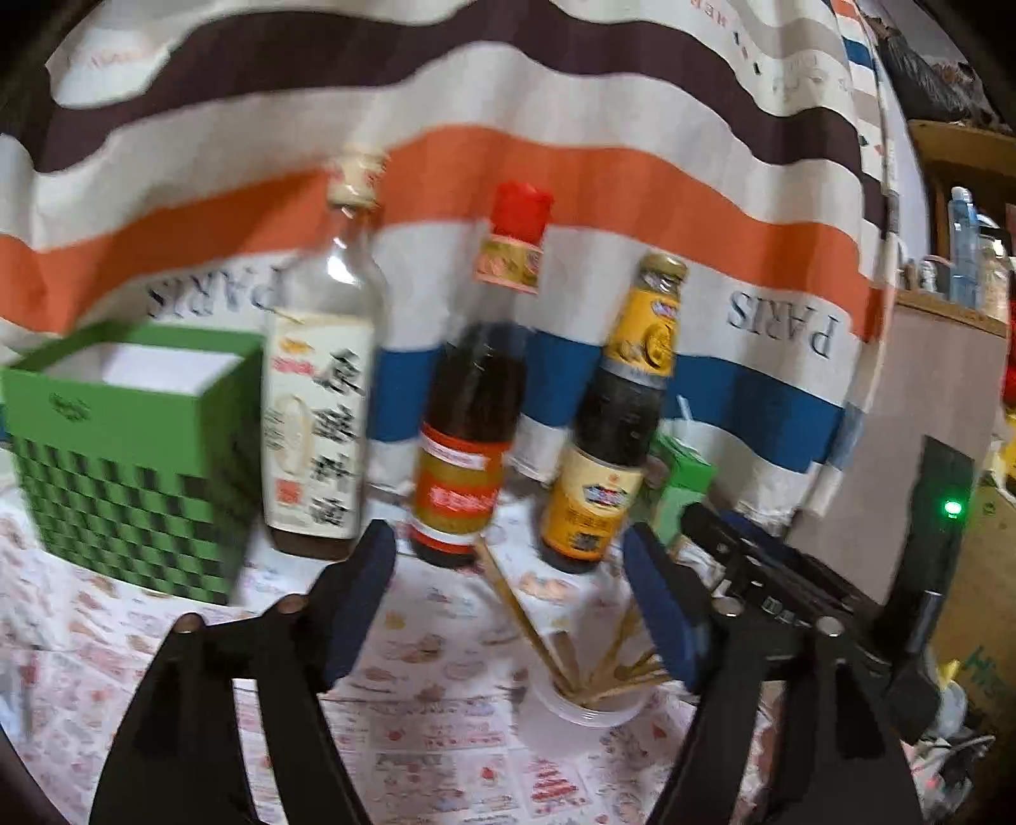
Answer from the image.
<question>Is the red-capped dark bottle @ (477, 388)'s width under 120 millimetres?</question>
<answer>yes</answer>
<question>How far away from the viewer does the red-capped dark bottle @ (477, 388) sit, in millimetres? Leave out the unit.</question>
<answer>229</answer>
